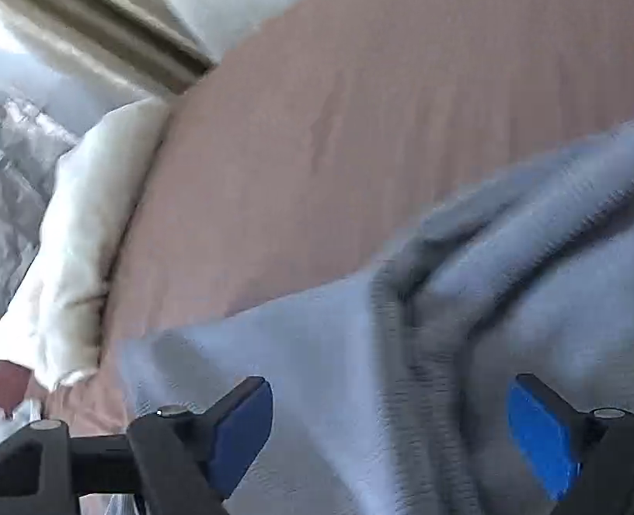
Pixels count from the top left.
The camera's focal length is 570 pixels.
Say how far pixel (601, 16) is from pixel (621, 58). Answer in centimetres. Round it. Use a full sentence. Answer: The Euclidean distance from pixel (601, 16) to pixel (621, 58) measures 3 cm.
More than 49 cm between the camera and pixel (621, 58)? Answer: no
Need to know the nearer one: pixel (407, 99) or pixel (276, 237). Use a full sentence. Answer: Depth-wise, of pixel (407, 99) and pixel (276, 237), the nearer is pixel (407, 99).
